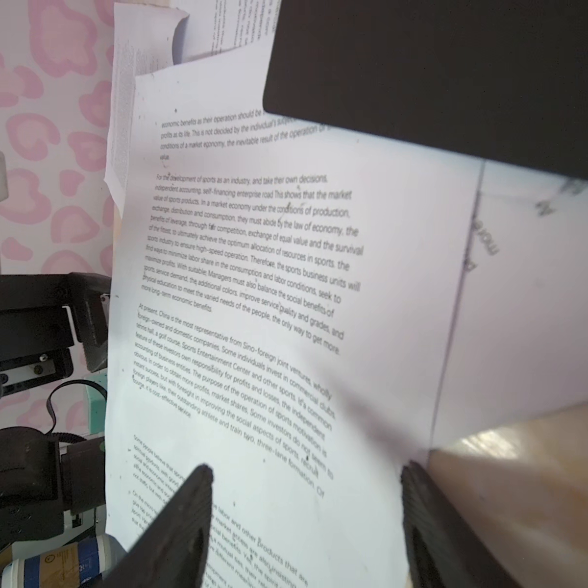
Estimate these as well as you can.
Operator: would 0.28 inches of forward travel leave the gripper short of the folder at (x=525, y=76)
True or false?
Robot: True
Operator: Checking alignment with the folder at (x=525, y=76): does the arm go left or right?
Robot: right
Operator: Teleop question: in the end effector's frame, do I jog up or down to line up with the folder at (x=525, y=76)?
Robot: Up
